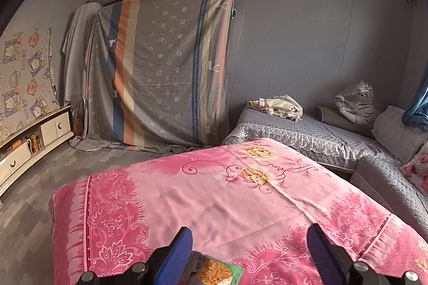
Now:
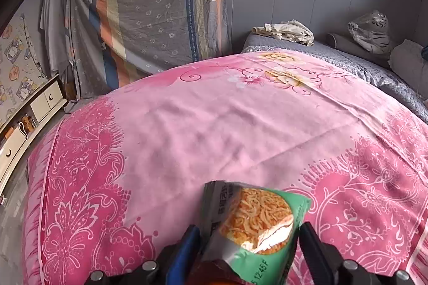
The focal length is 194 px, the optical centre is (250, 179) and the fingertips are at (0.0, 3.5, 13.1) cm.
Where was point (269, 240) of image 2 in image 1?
out of view
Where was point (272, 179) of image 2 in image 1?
[231, 252]
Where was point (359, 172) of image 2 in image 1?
[289, 251]
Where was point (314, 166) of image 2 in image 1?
[257, 247]
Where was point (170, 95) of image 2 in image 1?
[175, 184]
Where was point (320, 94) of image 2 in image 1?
[278, 192]
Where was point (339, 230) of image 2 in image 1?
[265, 283]
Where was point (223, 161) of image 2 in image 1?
[206, 240]
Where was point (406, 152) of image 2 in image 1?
[338, 233]
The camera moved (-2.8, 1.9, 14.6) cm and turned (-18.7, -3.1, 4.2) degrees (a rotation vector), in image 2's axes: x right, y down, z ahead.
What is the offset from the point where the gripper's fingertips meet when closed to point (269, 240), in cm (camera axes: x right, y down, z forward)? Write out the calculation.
Match in image 1: out of view, so can't triangulate
Depth by eye: about 9.4 cm
Right of the camera: about 1.0 cm
Down from the camera: about 3.1 cm
Offset = (right, down, depth) - fingertips = (1.0, 3.1, 9.4) - (0.0, 3.5, 13.1) = (1.0, -0.4, -3.7) cm
Would closing now pinch that exact spot? maybe
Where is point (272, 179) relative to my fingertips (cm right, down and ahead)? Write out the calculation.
Match in image 1: (231, 252)
Lens distortion: small
Without the rotation = (231, 252) rotated by (18.7, 3.1, -4.2) degrees = (245, 186)
Shift in x = 245 - 272 = -27 px
Pixels from centre = 245 - 250 = -5 px
Depth = (focal length * move right - pixels from centre * move ahead) / shift = (194 * (-2.8) - (-5) * 14.6) / (-27) = (-543.2 - (-73)) / (-27) = -470.2 / (-27) = 17.4 cm
Right of the camera = (x - centre x) * depth / focal length = (272 - 250) * 17.4 / 194 = 2.0 cm
Down from the camera = (y - centre y) * depth / focal length = (179 - 179) * 17.4 / 194 = 0.0 cm
Offset = (right, down, depth) - fingertips = (2.0, 0.0, 17.4) - (0.0, 3.5, 13.1) = (2.0, -3.5, 4.3) cm
Would closing now pinch that exact spot? no
